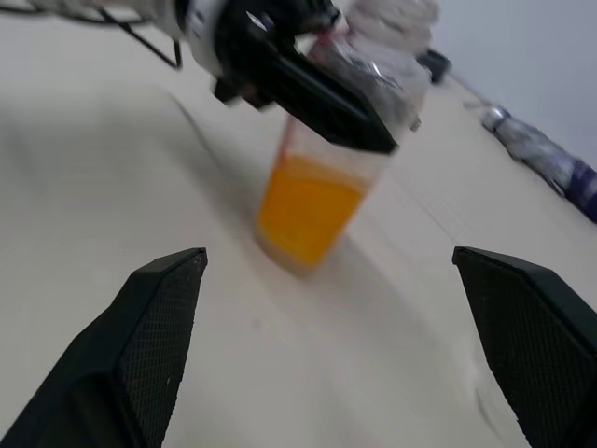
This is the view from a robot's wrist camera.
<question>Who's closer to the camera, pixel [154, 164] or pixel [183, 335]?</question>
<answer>Pixel [183, 335]</answer>
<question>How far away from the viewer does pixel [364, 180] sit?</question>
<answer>20.8 centimeters</answer>
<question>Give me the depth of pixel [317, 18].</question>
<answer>18.6 centimeters</answer>
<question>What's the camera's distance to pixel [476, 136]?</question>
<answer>55.6 centimeters</answer>
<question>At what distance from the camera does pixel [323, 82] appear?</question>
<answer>16.9 centimeters</answer>
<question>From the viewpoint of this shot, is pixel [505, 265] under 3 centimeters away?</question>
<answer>No</answer>
